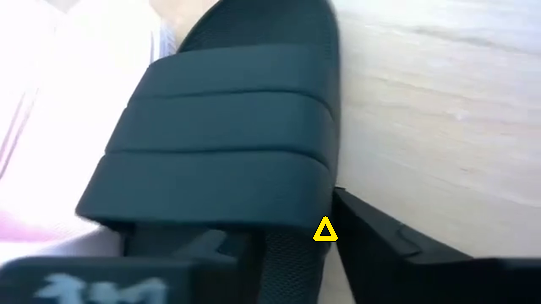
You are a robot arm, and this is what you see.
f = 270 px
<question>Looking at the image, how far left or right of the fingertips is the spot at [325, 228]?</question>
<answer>right by 0.7 cm</answer>
